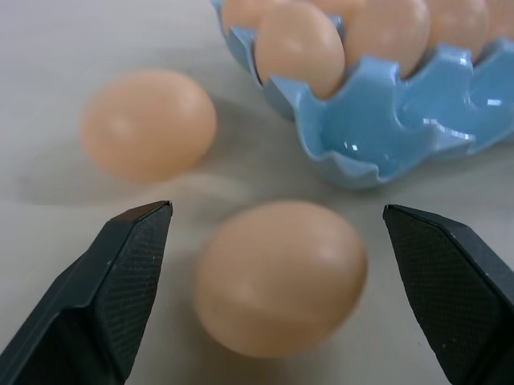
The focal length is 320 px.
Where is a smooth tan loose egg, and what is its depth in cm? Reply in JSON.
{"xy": [279, 277], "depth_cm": 7.9}
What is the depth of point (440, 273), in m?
0.07
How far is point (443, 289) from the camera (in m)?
0.07
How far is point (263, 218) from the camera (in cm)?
9.2
